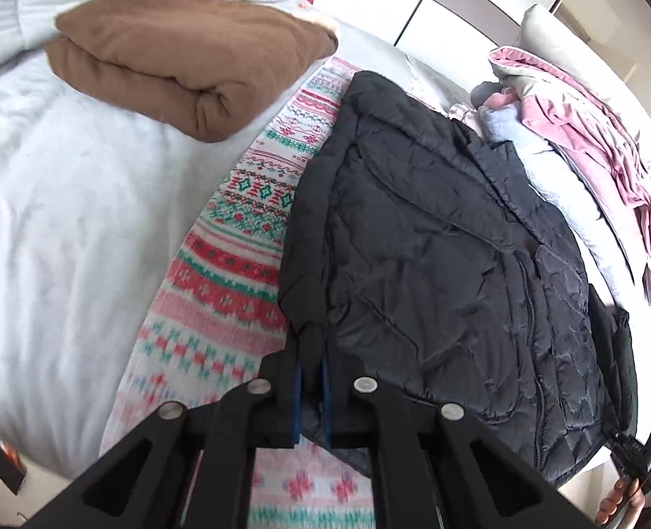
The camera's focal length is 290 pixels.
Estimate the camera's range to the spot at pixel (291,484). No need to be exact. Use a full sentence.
From where the picture was taken, the spot at pixel (291,484) is about 0.12 m away.

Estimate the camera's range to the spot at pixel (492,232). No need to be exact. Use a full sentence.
From where the picture was taken, the spot at pixel (492,232) is about 0.29 m away.

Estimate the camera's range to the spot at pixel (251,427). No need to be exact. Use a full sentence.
From where the picture was taken, the spot at pixel (251,427) is about 0.06 m away.

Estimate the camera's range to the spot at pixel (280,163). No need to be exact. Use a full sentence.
From where the picture was taken, the spot at pixel (280,163) is about 0.25 m away.

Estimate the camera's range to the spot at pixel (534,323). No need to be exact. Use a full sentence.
From where the picture was taken, the spot at pixel (534,323) is about 0.25 m away.

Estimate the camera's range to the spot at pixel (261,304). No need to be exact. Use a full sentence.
From where the picture was taken, the spot at pixel (261,304) is about 0.17 m away.

